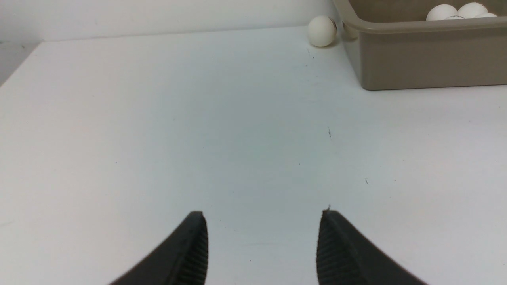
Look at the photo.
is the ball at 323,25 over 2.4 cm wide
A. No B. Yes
B
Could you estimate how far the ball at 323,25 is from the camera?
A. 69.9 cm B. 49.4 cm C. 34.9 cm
B
